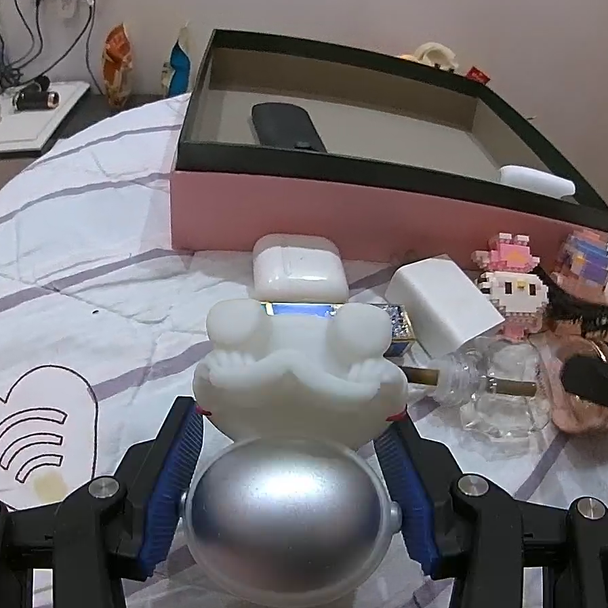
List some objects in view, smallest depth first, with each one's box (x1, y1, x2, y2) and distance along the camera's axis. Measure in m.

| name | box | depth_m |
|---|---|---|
| clear glass bottle | [410, 338, 550, 439] | 0.167 |
| white plastic cube | [385, 256, 504, 358] | 0.183 |
| pink pixel block figurine | [472, 232, 548, 342] | 0.196 |
| orange snack bag | [102, 23, 133, 109] | 0.885 |

